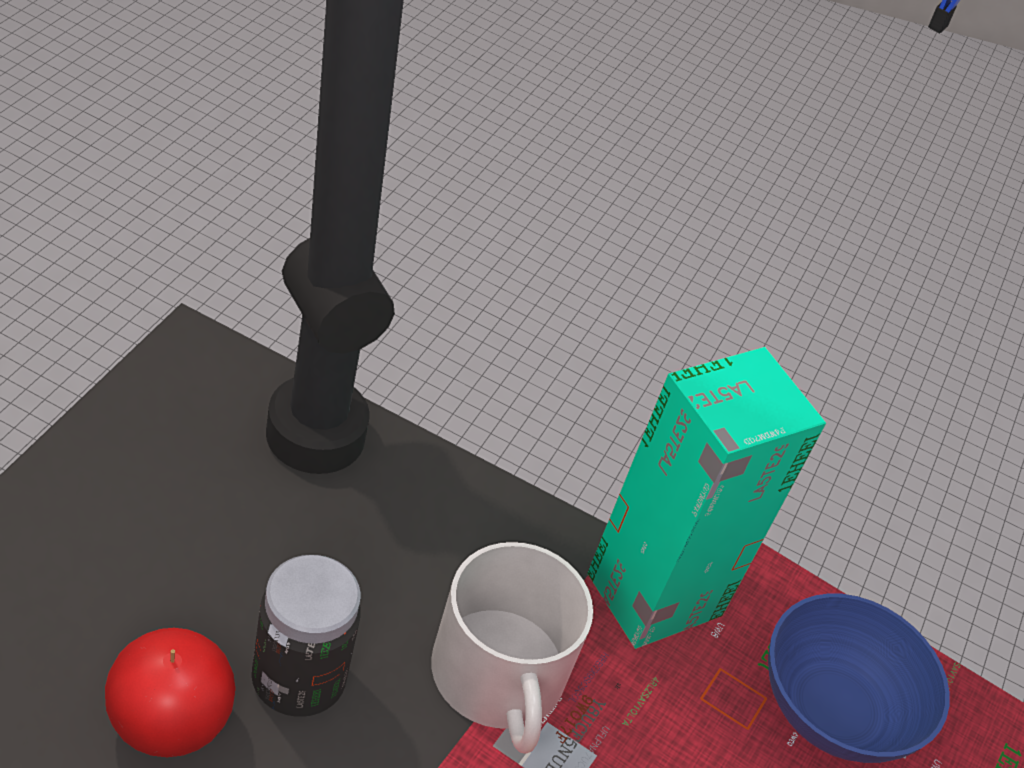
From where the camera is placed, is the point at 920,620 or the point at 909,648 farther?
the point at 920,620

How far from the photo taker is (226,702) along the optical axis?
85.8 cm

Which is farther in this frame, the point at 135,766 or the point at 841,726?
the point at 841,726

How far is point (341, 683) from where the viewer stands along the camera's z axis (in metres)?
0.91

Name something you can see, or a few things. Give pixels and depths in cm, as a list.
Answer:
- jar (306, 635): 84.6 cm
- box (702, 493): 87.9 cm

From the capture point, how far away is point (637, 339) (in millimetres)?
2248

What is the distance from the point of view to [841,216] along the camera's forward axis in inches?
100.99

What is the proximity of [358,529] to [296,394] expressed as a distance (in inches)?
4.09

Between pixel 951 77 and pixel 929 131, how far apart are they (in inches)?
8.69

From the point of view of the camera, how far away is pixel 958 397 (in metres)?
2.31

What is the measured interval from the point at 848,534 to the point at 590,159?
835 millimetres

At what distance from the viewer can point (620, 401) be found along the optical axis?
2151mm

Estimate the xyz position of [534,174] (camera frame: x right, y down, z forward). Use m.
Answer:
(0.038, -0.355, 2.473)

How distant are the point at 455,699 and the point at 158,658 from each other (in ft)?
0.64

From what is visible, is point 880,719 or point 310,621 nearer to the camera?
point 310,621

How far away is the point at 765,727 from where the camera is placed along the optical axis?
97.5cm

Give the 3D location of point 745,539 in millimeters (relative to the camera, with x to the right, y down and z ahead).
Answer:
(152, 101, 950)

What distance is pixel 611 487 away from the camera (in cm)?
203.4
